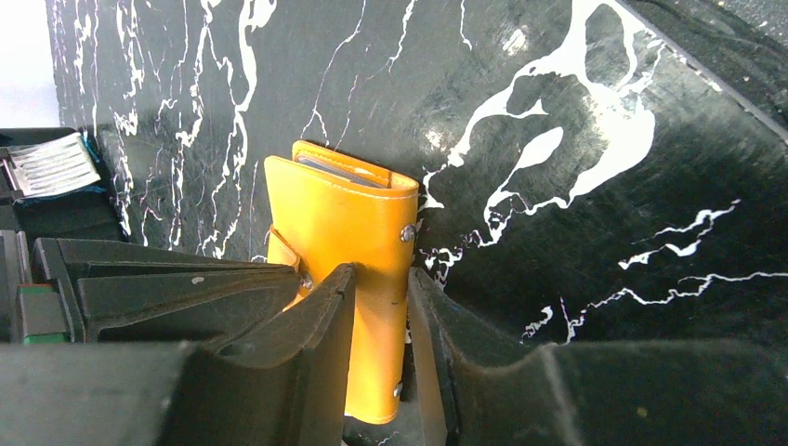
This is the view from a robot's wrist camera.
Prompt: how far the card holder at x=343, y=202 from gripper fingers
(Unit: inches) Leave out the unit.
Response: 1.2

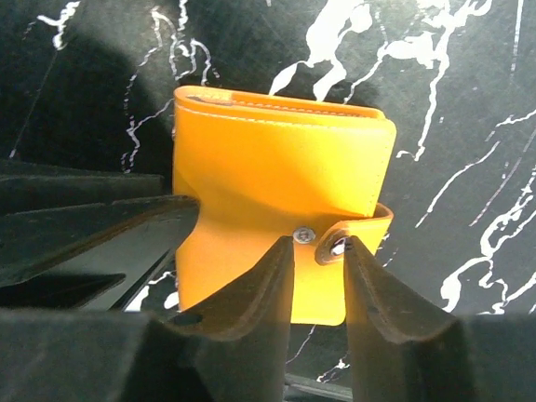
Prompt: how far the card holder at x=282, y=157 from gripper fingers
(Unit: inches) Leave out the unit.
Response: 1.4

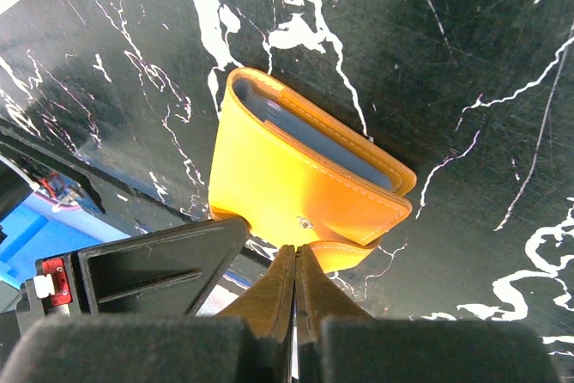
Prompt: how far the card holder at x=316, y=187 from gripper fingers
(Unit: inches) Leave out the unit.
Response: 1.1

